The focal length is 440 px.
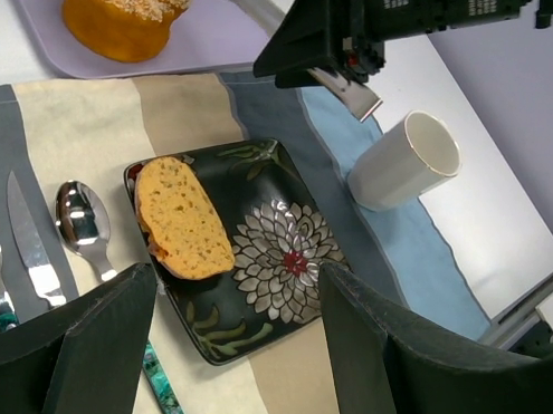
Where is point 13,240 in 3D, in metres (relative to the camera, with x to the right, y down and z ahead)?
(-0.200, 0.026, 0.320)

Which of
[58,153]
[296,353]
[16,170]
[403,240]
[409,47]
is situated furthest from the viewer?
[409,47]

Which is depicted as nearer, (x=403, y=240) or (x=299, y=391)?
(x=299, y=391)

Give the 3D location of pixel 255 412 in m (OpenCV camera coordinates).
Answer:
(-0.018, 0.171, 0.356)

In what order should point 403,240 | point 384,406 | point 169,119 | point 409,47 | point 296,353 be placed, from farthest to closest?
point 409,47, point 403,240, point 169,119, point 296,353, point 384,406

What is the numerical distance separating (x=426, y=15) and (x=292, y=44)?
0.337 feet

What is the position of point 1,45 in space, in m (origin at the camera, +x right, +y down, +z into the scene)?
(-0.253, -0.149, 0.390)

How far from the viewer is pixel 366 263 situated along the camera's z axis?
497 mm

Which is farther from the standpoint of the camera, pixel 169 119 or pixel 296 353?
pixel 169 119

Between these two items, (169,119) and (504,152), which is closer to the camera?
(169,119)

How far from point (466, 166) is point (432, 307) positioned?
281 millimetres

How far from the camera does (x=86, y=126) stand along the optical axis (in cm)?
39.0

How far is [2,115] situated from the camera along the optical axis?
345 millimetres

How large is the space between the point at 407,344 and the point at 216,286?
31.9 cm

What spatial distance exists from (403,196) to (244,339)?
0.253 metres

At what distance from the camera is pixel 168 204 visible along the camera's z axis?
0.356 metres

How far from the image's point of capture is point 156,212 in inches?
13.54

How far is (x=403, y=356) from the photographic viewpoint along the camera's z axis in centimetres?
6.9

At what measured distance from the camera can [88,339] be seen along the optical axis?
0.087 meters

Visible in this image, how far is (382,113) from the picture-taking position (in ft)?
2.135

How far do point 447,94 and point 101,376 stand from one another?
79.9 cm

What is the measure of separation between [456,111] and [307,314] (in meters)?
0.526

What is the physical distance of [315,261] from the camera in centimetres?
45.1
